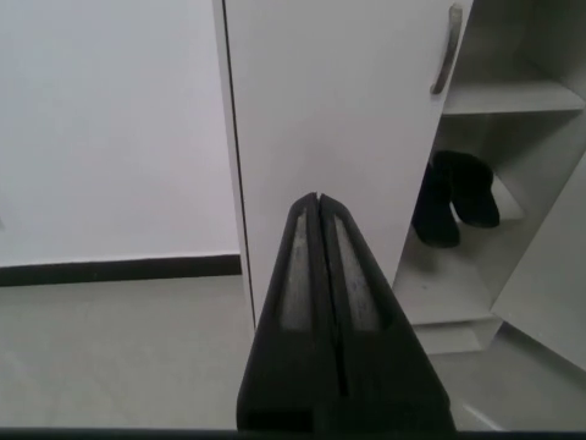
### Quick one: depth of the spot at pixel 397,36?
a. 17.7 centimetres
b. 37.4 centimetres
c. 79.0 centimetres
b

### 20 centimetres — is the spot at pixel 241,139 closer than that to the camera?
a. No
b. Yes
a

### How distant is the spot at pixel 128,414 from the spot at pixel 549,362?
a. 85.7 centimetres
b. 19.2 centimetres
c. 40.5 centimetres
a

